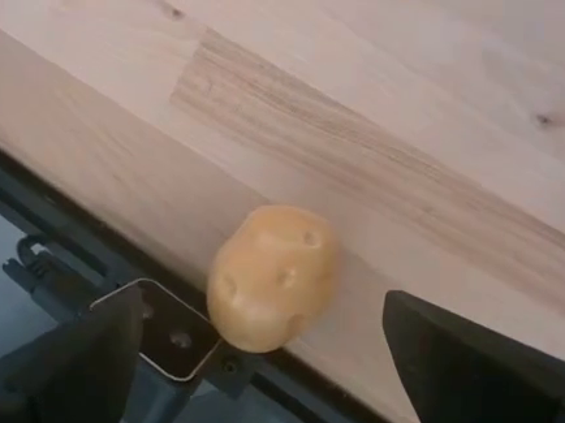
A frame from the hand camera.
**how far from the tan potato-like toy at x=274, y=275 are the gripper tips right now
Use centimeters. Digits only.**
3.7

